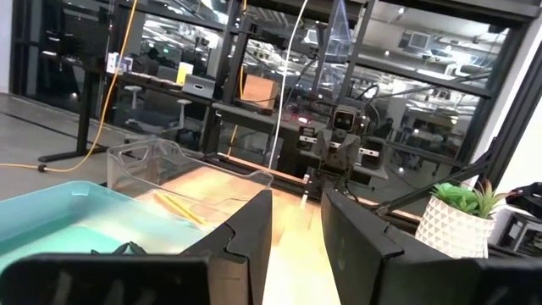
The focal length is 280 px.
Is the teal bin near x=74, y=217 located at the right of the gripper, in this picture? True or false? false
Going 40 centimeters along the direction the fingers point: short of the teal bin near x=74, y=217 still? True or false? false
